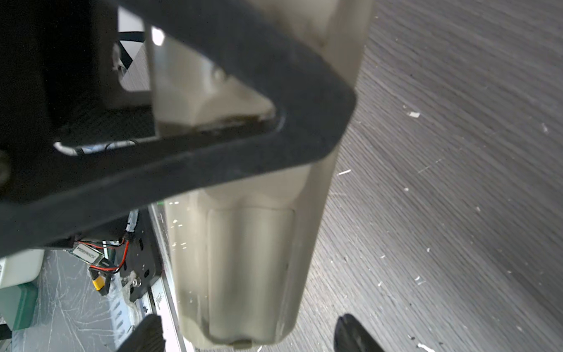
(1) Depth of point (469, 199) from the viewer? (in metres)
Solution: 0.171 m
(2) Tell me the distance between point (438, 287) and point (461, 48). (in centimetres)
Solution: 13.7 cm
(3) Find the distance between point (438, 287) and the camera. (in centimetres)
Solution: 17.1 cm
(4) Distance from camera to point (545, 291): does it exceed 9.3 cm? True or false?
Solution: true
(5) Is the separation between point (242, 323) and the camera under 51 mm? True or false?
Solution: false
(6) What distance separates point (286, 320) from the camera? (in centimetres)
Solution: 10.3 cm
